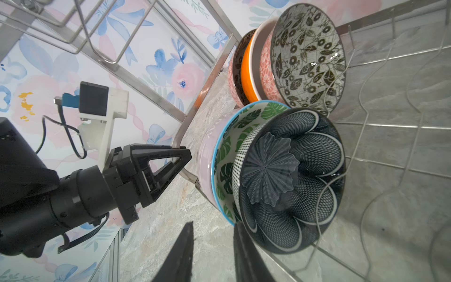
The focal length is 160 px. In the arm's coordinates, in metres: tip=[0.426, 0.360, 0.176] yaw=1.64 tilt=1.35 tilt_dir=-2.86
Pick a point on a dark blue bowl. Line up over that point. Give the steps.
Dark blue bowl: at (292, 178)
Going straight down, the gripper lands at: (270, 252)
Error right in the picture ≈ 0.032 m
Error up in the picture ≈ 0.067 m
Picture right, in the arm's axes = (cos(yaw), sin(yaw)) = (cos(1.64), sin(1.64)) = (-0.069, 0.998)
Picture up, in the arm's axes = (-sin(yaw), cos(yaw)) = (-0.998, -0.069)
Move = error right · picture right + error up · picture up = 0.032 · (-0.069, 0.998) + 0.067 · (-0.998, -0.069) = (-0.069, 0.027) m
Goal = tip + move = (0.426, 0.360) + (-0.069, 0.027) = (0.357, 0.387) m
Distance to move = √((-0.069)² + 0.027²) = 0.074 m
Lined up already (within 0.02 m)? 0.074 ≥ 0.02, so no
